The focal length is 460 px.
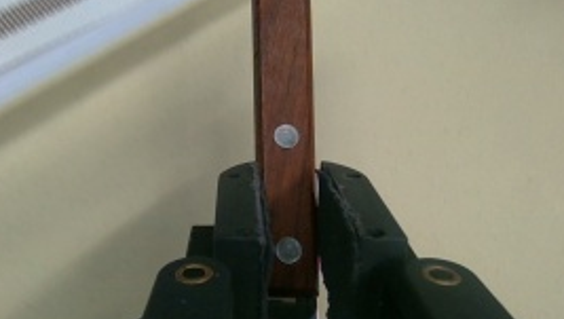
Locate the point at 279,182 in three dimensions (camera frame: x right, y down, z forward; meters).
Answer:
(-0.001, 0.005, 0.097)

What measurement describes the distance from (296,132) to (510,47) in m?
0.157

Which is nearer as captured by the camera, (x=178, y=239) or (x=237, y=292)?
(x=237, y=292)

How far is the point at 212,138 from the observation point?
6.26 inches

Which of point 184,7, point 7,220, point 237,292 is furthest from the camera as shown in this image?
point 184,7

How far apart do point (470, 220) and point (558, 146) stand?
58mm

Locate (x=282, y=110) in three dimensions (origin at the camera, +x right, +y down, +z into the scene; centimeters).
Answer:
(0.0, -1.0, 9.9)

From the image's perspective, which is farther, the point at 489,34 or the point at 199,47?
the point at 489,34

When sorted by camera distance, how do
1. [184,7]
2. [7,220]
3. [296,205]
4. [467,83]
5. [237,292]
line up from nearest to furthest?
[237,292]
[296,205]
[7,220]
[184,7]
[467,83]

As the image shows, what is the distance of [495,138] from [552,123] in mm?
30

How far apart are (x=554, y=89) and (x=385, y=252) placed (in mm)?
171

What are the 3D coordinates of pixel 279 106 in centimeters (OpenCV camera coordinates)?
(-0.1, -1.1, 9.9)

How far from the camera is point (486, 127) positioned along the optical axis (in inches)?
7.40

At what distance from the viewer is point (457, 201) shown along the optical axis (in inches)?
6.66

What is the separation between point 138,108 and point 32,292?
6.8 cm

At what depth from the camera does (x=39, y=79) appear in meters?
0.157

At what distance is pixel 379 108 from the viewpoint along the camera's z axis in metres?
0.181

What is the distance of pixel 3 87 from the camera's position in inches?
6.02

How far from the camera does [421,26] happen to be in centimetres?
20.6

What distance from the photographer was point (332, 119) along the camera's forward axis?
0.174 m

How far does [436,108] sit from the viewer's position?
0.187m

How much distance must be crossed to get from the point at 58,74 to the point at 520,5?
20.9 centimetres
